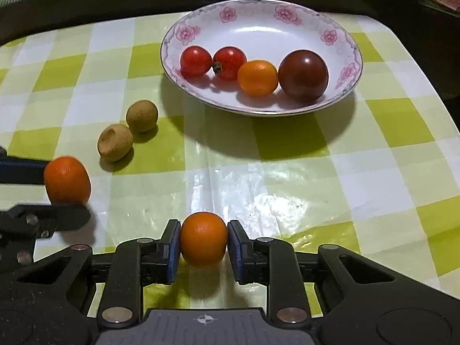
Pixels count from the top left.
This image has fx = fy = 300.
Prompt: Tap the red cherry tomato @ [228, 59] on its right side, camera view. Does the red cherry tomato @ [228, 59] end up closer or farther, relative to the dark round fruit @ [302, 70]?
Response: farther

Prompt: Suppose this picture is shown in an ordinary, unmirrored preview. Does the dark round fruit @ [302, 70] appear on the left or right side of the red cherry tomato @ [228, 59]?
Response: right

